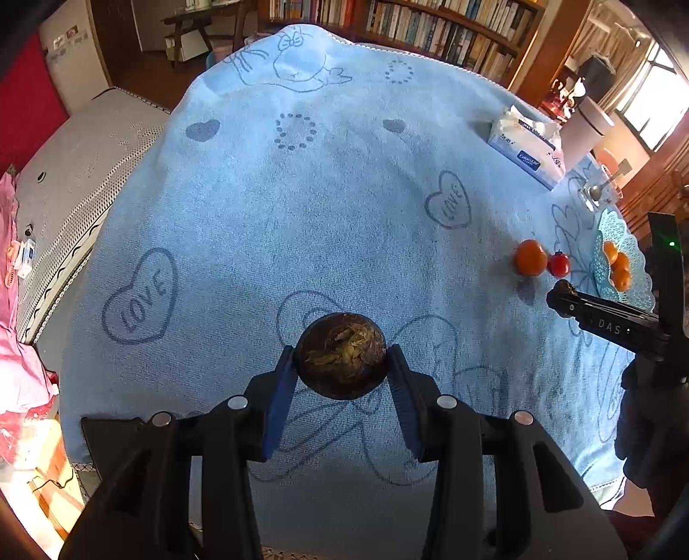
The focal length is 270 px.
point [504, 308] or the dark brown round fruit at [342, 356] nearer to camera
the dark brown round fruit at [342, 356]
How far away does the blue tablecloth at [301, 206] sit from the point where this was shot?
approximately 23.0 cm
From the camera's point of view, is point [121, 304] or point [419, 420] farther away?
point [121, 304]
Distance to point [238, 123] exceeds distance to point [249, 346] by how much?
approximately 3.8 cm
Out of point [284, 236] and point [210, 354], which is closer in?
point [210, 354]
